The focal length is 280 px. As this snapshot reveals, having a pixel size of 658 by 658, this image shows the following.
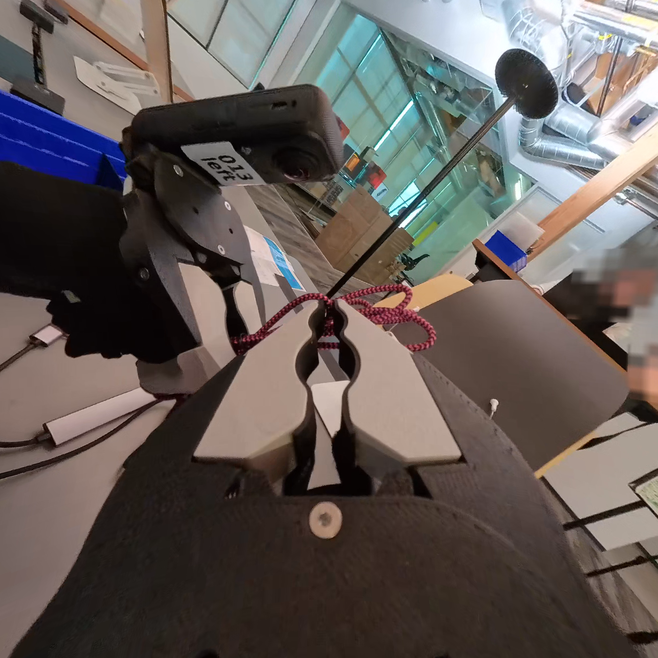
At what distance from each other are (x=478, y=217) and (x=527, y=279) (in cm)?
135.9

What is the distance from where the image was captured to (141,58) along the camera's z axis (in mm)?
1238

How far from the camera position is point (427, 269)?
14.943 feet

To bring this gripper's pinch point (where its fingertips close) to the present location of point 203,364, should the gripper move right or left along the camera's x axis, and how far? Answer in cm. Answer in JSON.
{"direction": "left", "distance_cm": 5.8}

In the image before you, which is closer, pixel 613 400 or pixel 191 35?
pixel 613 400

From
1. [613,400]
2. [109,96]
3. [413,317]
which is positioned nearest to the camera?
[413,317]

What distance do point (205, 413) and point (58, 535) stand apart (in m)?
0.246

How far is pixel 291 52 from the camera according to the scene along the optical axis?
4.132 m

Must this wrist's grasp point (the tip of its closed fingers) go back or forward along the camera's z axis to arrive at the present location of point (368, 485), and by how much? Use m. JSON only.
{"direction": "forward", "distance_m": 0.207}

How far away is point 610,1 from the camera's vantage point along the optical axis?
2027 mm

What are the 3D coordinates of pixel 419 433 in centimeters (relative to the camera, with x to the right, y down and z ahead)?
(2.3, 2.6, 6.9)

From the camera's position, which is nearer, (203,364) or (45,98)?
(203,364)

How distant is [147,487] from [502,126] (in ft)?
14.059

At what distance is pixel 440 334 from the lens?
1.564 ft

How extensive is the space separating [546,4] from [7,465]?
151.00 inches

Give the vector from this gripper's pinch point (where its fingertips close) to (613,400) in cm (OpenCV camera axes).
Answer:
(44.9, 12.7, 28.3)

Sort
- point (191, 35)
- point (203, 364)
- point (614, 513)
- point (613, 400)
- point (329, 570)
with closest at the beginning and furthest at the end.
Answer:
point (329, 570)
point (203, 364)
point (613, 400)
point (614, 513)
point (191, 35)

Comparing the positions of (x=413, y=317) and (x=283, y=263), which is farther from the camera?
(x=283, y=263)

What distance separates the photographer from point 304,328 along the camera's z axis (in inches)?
4.24

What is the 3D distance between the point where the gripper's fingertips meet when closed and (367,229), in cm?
348.7

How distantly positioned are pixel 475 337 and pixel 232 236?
0.444 m

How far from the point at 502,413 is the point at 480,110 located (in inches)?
176.57

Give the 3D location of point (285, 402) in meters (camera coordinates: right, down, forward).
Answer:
(-0.012, 0.021, 0.077)

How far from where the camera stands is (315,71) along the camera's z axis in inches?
169.37

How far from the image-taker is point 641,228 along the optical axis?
2896mm

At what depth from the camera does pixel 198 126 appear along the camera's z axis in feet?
0.440

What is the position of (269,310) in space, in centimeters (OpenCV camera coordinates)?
(-12.9, -4.1, 60.4)
